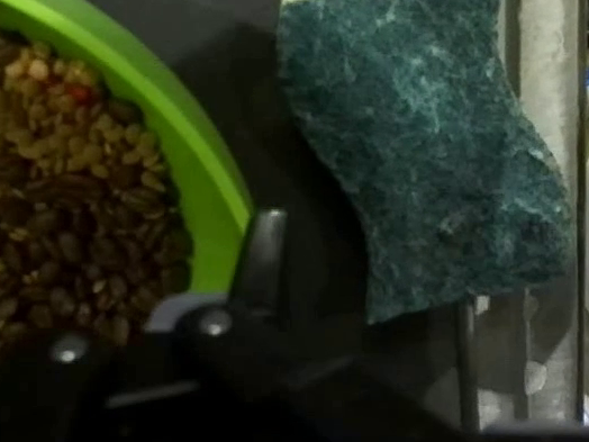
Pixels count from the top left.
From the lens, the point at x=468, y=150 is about 24.4 centimeters away.
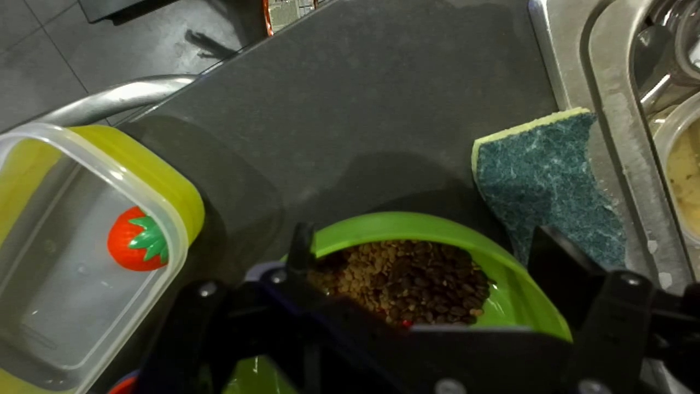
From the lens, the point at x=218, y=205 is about 27.7 centimeters away.
